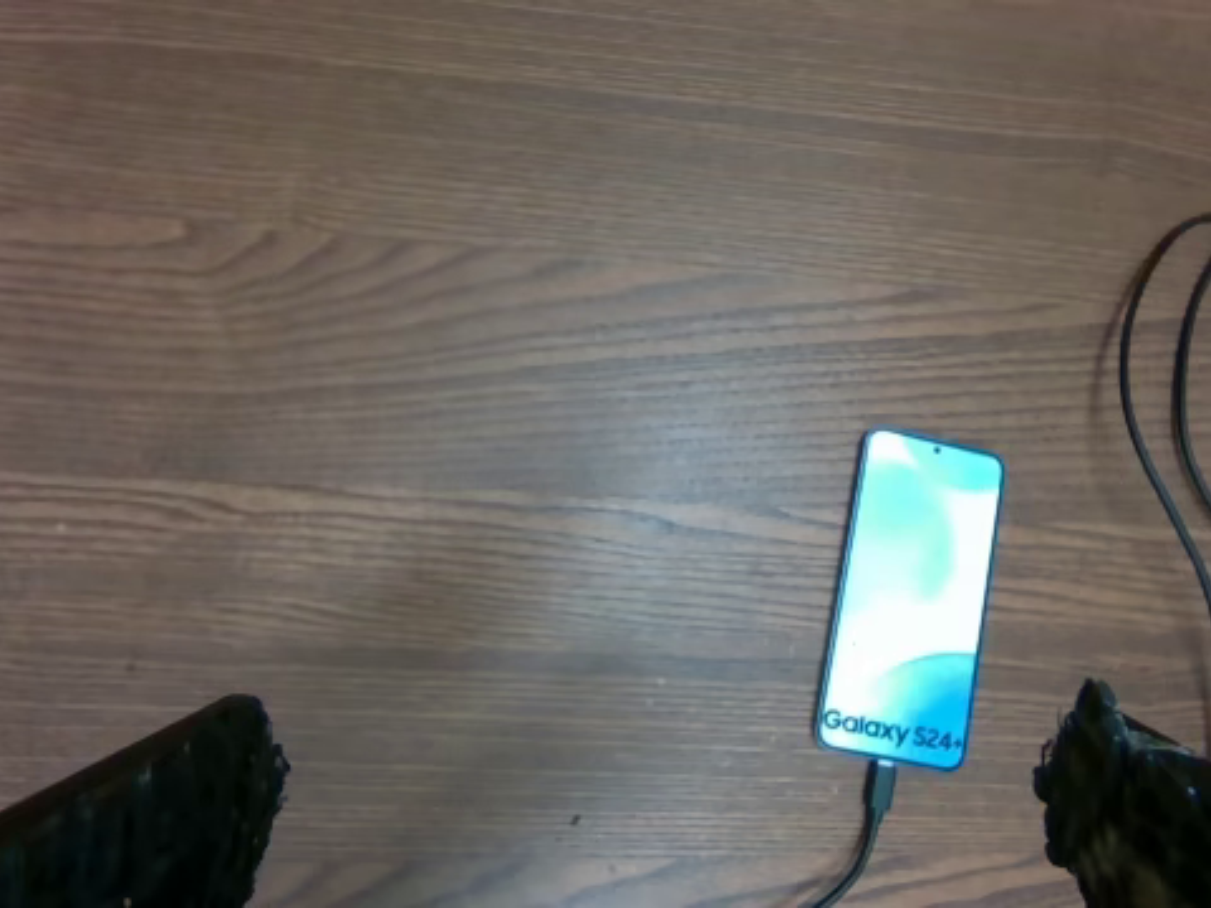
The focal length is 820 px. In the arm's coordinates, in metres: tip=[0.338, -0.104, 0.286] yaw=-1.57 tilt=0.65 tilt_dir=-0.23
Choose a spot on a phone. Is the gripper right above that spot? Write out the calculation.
Phone: at (924, 508)
Going straight down, the gripper lands at: (565, 632)
Gap right in the image ≈ 0.175 m
Gap up in the image ≈ 0.063 m
Image right, in the arm's axes = (cos(yaw), sin(yaw)) = (cos(-1.57), sin(-1.57)) = (0.001, -1.000)
Image up, in the arm's axes = (-sin(yaw), cos(yaw)) = (1.000, 0.001)
Move = gap right * image right + gap up * image up = 0.175 * (0.001, -1.000) + 0.063 * (1.000, 0.001) = (0.063, -0.175) m
New position = tip + move = (0.338, -0.104) + (0.063, -0.175) = (0.401, -0.279) m
Length of the move = sqrt(0.063^2 + (-0.175)^2) = 0.186 m
Lined up (within 0.02 m)? 0.186 >= 0.02, so no
